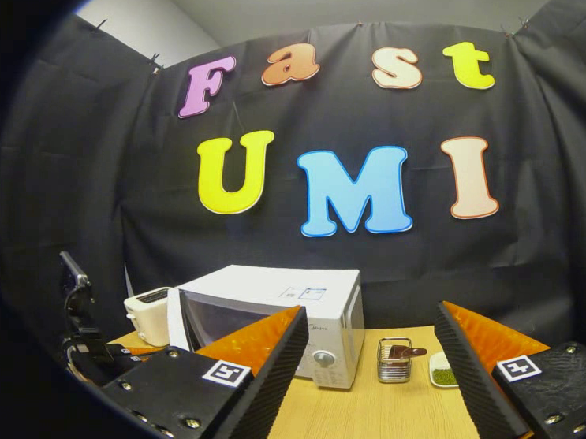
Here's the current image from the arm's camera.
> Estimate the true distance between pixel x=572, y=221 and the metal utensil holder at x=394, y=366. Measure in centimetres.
About 77.1 cm.
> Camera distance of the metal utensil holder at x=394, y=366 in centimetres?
About 41.0 cm.
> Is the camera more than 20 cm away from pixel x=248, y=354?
No.
